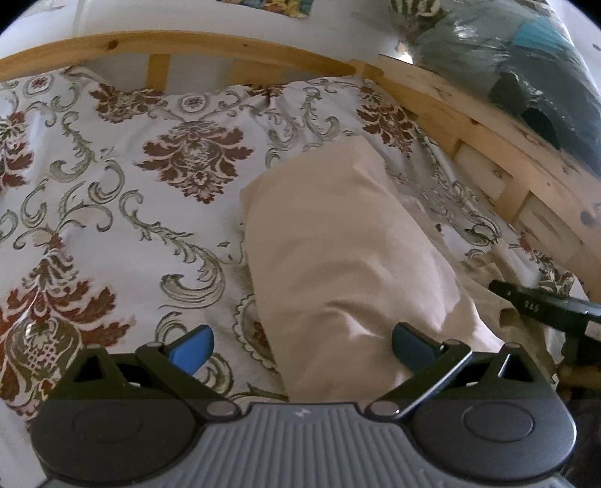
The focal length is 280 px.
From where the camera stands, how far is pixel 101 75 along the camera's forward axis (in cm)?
35.7

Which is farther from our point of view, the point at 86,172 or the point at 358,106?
the point at 358,106

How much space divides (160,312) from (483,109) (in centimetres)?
65.1

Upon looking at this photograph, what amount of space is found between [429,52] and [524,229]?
0.443 metres

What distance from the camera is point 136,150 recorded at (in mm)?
320

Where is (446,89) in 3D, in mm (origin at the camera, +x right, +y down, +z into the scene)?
(332, -397, 495)

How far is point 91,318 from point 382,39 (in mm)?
948

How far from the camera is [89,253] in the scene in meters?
0.216

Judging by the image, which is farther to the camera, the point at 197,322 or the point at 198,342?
the point at 197,322

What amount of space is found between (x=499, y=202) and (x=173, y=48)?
2.396ft

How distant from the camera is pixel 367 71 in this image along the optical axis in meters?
0.612

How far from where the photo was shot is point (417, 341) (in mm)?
113

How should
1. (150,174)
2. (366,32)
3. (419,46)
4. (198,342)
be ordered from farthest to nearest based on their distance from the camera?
(366,32), (419,46), (150,174), (198,342)

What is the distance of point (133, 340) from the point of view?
0.179 meters

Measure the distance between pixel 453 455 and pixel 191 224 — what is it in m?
0.306

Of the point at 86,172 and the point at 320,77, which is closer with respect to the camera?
the point at 86,172

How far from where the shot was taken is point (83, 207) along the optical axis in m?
0.238

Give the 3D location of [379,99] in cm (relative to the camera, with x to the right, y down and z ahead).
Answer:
(16.1, -34.3, 50.8)

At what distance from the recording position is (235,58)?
0.486 metres

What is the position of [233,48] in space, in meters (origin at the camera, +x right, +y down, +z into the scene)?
(-0.153, -0.459, 0.462)

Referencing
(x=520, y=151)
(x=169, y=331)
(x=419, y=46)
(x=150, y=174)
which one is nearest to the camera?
(x=169, y=331)

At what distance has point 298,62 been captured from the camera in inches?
21.61

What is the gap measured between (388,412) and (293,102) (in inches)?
21.34
